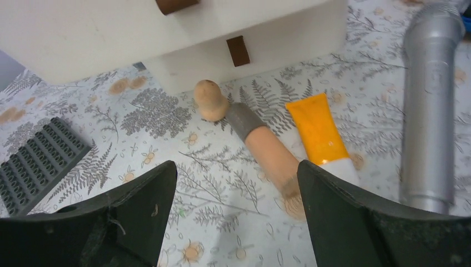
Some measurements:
[request] In the direction the fingers point, how far is the silver-grey tube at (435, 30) ahead of the jaws (m)? No need to be exact.
[reply] 0.14 m
[request] From the jaws, how far left or right is the silver-grey tube (m)? No need to be exact.
[reply] right by 0.19 m
